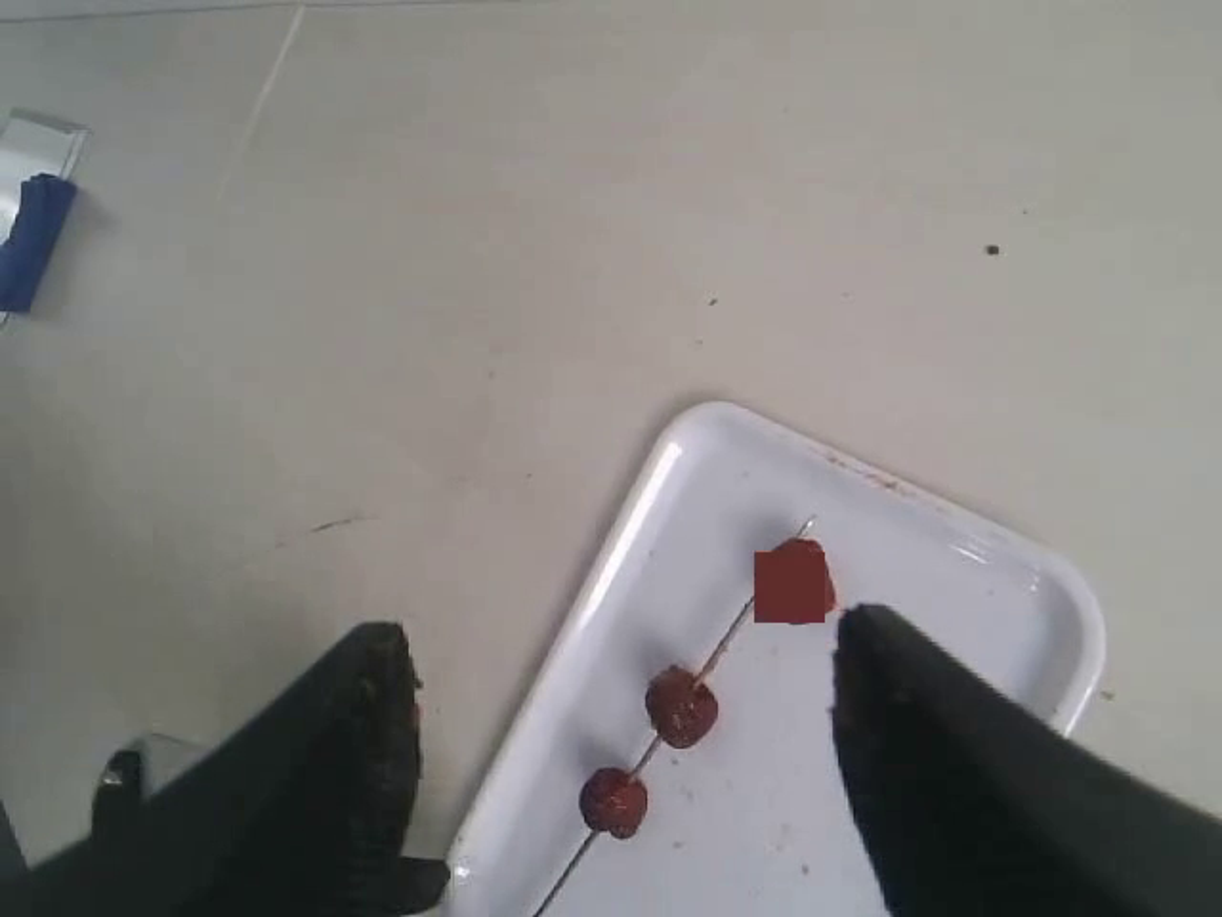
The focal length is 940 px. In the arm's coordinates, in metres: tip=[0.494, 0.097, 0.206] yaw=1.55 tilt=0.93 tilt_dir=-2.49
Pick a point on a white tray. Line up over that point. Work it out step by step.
White tray: at (749, 831)
Going straight down, the gripper lands at: (1078, 723)
Gap right in the picture ≈ -0.114 m
Gap up in the picture ≈ -0.037 m
Picture right, in the arm's axes = (cos(yaw), sin(yaw)) = (cos(1.55), sin(1.55)) = (0.021, 1.000)
Picture up, in the arm's axes = (-sin(yaw), cos(yaw)) = (-1.000, 0.021)
Move = gap right · picture right + gap up · picture up = -0.114 · (0.021, 1.000) + (-0.037) · (-1.000, 0.021) = (0.035, -0.115) m
New position = tip + move = (0.494, 0.097) + (0.035, -0.115) = (0.529, -0.018) m
Distance to move = √(0.035² + (-0.115)²) = 0.120 m
Already lined up (within 0.02 m)? 0.120 ≥ 0.02, so no
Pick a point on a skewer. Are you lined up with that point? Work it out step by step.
Skewer: at (745, 612)
Going straight down, the gripper lands at: (1078, 723)
Gap right in the picture ≈ -0.115 m
Gap up in the picture ≈ 0.041 m
Picture right, in the arm's axes = (cos(yaw), sin(yaw)) = (cos(1.55), sin(1.55)) = (0.021, 1.000)
Picture up, in the arm's axes = (-sin(yaw), cos(yaw)) = (-1.000, 0.021)
Move = gap right · picture right + gap up · picture up = -0.115 · (0.021, 1.000) + 0.041 · (-1.000, 0.021) = (-0.043, -0.114) m
New position = tip + move = (0.494, 0.097) + (-0.043, -0.114) = (0.451, -0.017) m
Distance to move = √((-0.043)² + (-0.114)²) = 0.122 m
Lined up (within 0.02 m)? 0.122 ≥ 0.02, so no
